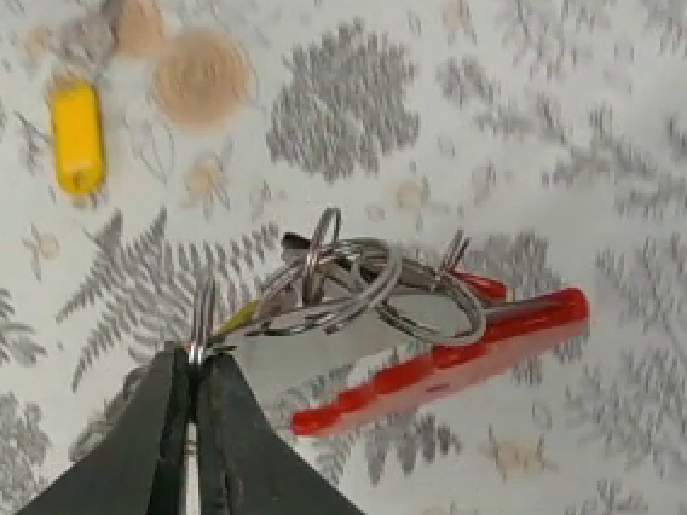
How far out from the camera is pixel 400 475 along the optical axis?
0.335m

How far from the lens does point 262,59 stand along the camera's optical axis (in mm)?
373

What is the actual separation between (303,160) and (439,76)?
0.194 ft

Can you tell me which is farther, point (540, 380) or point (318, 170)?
point (318, 170)

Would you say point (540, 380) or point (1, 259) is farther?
point (1, 259)

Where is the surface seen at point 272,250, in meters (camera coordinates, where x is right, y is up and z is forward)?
(-0.027, 0.003, 0.357)

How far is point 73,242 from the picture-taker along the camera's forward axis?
369mm

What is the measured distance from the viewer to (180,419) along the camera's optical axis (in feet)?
0.379

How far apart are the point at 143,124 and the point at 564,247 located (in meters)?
0.167

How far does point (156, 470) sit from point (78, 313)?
0.280m

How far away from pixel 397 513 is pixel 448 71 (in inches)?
6.36

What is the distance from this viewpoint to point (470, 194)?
351 mm

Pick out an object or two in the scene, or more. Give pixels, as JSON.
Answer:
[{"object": "keyring", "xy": [448, 361]}]

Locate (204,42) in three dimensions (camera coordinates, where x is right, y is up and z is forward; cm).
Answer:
(-5.6, 8.7, 37.8)

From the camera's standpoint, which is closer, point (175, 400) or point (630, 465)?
point (175, 400)

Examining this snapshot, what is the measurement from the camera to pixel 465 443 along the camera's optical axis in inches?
13.16

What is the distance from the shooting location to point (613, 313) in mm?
336

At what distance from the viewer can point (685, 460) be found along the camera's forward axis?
1.064 feet
